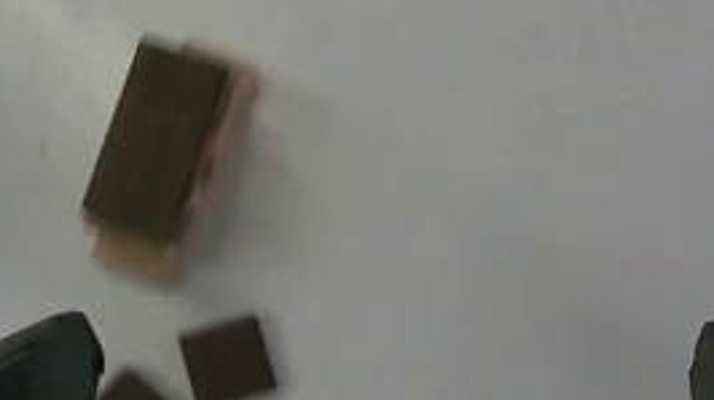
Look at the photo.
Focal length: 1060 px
true width of the dark brown block near (x=229, y=363) (millimetres) = 30
sensor-to-dark brown block near (x=229, y=363) distance (millimetres) = 402
